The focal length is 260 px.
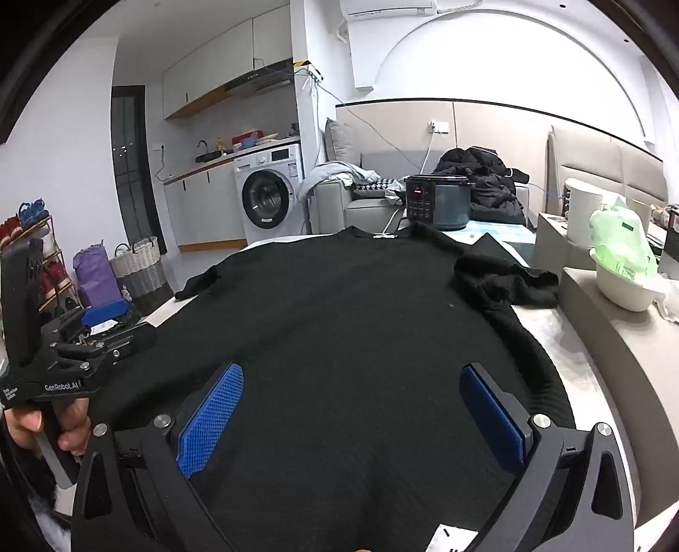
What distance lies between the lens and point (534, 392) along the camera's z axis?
0.19 m

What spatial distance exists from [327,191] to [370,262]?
148.1 cm

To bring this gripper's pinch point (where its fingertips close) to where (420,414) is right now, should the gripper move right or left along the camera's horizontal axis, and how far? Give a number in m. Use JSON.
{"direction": "right", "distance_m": 0.059}

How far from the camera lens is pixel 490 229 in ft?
3.39

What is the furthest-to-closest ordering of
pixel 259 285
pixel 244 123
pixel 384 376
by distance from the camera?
pixel 244 123
pixel 259 285
pixel 384 376

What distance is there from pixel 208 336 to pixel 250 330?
0.209ft

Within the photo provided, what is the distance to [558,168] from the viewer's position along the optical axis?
66.74 inches

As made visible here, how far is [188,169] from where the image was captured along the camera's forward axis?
8.943 ft

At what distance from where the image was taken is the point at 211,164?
7.509 ft

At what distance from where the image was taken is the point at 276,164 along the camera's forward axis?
2060 mm

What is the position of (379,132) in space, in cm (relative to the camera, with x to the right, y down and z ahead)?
(28.6, -159.9, 223.7)

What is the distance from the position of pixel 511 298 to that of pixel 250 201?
7.946ft

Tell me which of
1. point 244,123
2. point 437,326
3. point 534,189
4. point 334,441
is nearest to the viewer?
point 334,441

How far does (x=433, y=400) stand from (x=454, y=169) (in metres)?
1.46

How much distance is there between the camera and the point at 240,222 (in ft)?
8.24

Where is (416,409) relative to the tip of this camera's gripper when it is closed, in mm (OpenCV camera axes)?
(56, 65, 76)

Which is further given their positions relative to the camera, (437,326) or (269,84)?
(269,84)

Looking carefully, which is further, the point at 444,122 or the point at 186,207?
the point at 186,207

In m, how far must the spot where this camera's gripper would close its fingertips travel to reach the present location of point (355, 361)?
0.14

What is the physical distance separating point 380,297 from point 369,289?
0.03 m

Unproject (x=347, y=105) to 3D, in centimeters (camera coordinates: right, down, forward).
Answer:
(-3.0, -194.4, 219.9)

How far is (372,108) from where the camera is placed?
7.064 ft

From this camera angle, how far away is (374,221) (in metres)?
1.80

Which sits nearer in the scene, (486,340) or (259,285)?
(486,340)

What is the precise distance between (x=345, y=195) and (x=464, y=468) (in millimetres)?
1928

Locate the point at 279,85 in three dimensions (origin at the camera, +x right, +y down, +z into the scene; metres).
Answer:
(-0.807, -2.347, 2.168)

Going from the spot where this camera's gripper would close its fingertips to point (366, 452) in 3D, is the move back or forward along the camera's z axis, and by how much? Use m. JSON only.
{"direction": "forward", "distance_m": 0.043}
